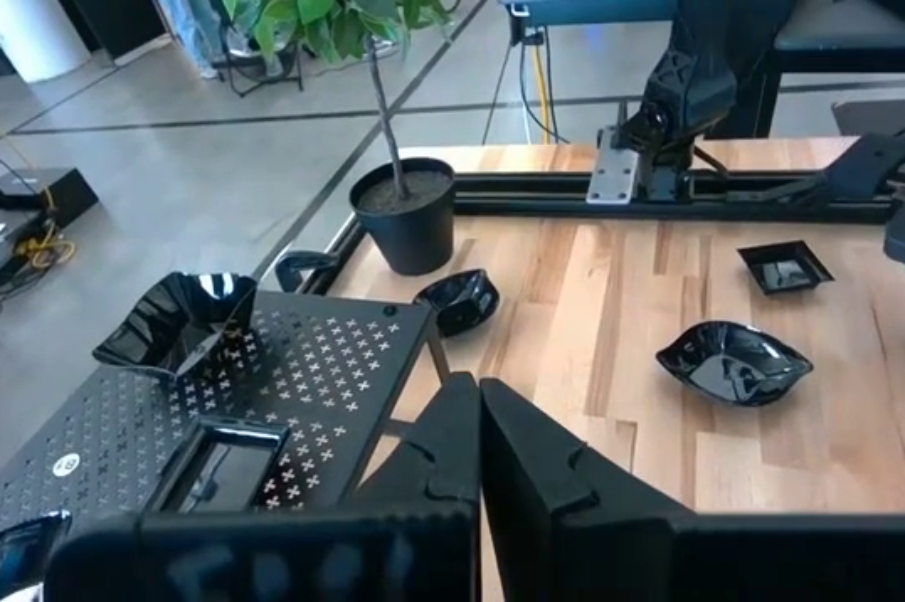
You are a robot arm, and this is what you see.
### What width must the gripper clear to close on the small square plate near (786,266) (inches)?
2.5 in

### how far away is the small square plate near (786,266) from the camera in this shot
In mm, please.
510 mm

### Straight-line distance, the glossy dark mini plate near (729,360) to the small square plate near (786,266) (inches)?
5.6 in

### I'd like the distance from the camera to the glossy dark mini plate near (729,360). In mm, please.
439 mm

